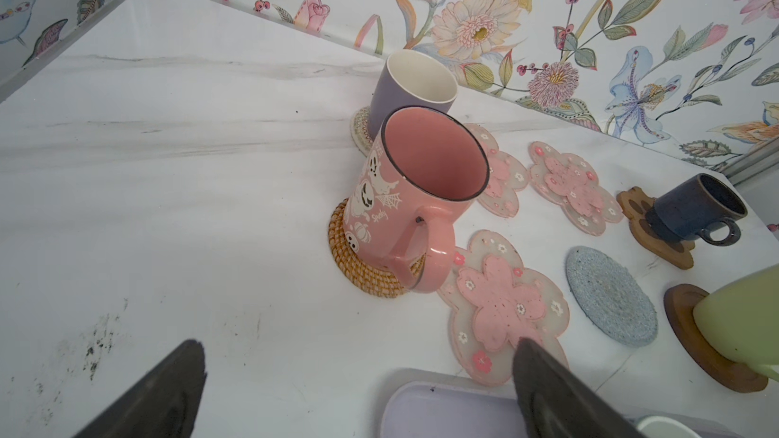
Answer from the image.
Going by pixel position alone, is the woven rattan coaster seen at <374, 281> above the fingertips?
Yes
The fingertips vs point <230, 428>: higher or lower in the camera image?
Higher
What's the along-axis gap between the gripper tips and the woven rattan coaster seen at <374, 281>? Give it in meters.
Roughly 0.159 meters
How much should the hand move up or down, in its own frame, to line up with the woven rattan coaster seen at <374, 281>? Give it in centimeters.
Down: 12.1 centimeters
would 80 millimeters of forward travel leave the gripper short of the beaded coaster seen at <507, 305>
Yes
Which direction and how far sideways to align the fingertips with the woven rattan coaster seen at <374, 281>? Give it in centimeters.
Right: 1.7 centimeters
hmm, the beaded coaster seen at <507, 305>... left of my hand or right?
Right
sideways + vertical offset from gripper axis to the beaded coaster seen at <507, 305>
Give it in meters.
Right: 0.152 meters, down: 0.163 meters
